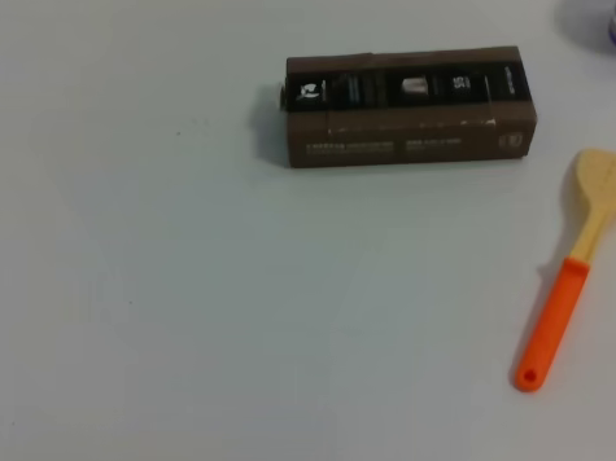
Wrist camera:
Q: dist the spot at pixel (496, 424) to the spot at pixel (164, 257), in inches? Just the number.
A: 8.1
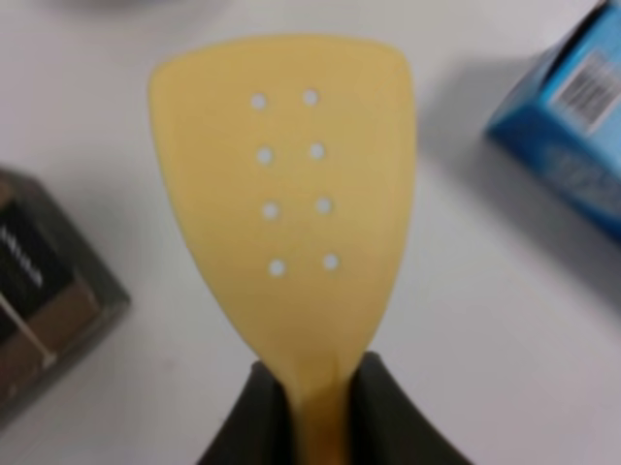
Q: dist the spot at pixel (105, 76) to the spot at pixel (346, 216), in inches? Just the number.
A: 7.1
